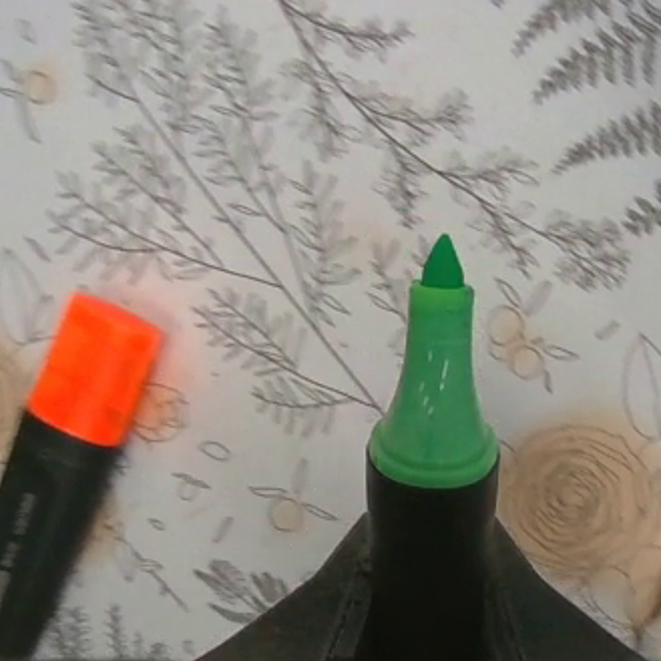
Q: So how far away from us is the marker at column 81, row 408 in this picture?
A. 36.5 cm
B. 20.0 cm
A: B
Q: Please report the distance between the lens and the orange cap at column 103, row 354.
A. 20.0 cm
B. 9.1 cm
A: A
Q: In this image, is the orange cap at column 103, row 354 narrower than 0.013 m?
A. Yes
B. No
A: B
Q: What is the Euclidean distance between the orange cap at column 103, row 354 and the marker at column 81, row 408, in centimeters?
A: 1.5 cm
